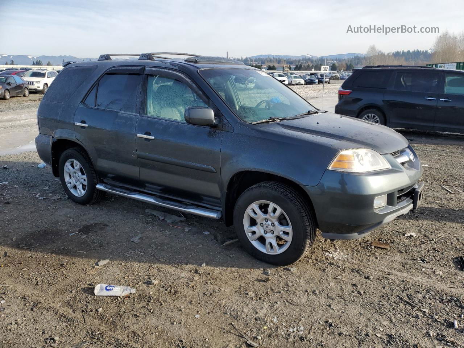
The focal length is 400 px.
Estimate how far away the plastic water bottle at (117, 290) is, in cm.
340.8
